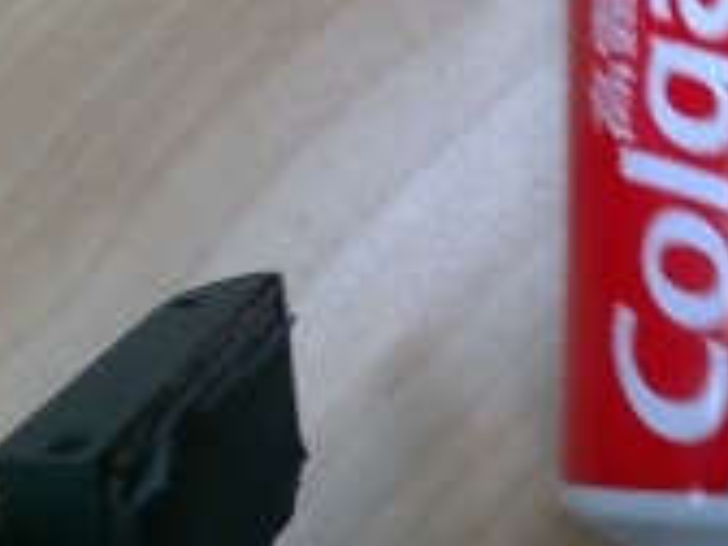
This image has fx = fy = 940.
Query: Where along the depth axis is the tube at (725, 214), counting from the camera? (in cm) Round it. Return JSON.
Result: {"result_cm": 9}
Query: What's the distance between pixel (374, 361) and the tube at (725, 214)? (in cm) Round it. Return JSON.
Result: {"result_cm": 6}
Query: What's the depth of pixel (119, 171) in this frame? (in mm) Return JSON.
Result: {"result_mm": 144}
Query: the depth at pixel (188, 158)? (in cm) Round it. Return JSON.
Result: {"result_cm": 14}
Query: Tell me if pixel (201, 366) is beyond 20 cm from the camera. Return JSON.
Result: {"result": false}
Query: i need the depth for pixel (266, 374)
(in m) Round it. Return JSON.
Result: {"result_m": 0.10}
